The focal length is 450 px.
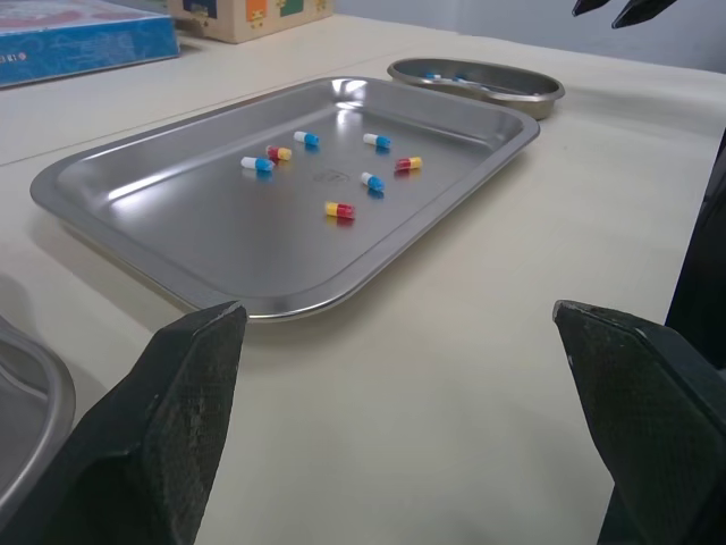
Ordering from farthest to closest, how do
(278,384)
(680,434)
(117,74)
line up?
(117,74) → (278,384) → (680,434)

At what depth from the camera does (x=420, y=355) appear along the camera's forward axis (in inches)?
6.90

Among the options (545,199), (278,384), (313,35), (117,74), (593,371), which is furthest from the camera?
(313,35)

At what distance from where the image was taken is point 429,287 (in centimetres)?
20.9

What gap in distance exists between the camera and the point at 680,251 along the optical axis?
0.24 metres

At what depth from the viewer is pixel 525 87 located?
46.1 cm

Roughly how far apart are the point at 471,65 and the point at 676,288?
0.36 metres

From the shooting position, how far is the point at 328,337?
180 mm

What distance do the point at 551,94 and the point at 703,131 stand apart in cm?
13.7

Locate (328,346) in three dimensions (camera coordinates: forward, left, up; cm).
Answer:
(17.6, 1.5, -2.9)

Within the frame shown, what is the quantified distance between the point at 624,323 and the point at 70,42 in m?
0.59

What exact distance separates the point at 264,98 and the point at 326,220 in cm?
17.1

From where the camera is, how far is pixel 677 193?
11.70 inches

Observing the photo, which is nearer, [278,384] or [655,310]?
[278,384]

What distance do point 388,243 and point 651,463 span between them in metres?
0.14

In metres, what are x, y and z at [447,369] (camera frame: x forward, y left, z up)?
(0.171, -0.031, -0.037)

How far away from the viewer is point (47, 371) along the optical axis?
147mm

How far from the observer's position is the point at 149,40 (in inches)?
20.81

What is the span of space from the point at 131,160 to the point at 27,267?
10.3 cm

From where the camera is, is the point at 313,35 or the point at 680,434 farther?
the point at 313,35

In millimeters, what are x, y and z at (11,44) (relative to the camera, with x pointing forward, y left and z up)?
(433, 349, 222)

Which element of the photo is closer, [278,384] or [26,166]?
[278,384]

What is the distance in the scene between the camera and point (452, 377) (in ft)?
0.55
